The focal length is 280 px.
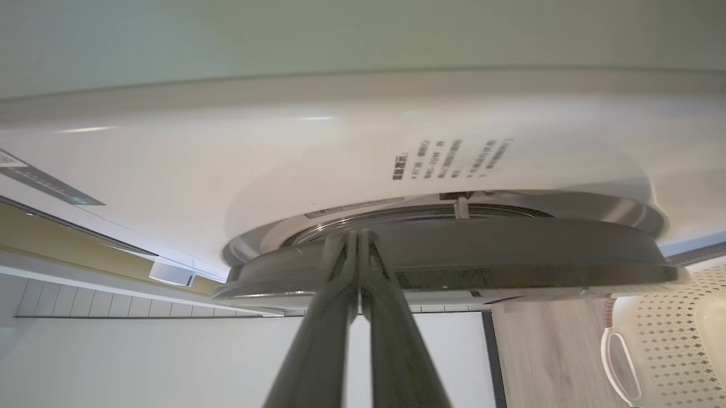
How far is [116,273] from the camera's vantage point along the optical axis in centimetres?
32.5

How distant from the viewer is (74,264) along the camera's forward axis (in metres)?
0.274

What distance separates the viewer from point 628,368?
14.48 inches

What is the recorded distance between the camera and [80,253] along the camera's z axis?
27.6 cm

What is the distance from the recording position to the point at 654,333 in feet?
1.303

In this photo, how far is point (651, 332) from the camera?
0.398 m
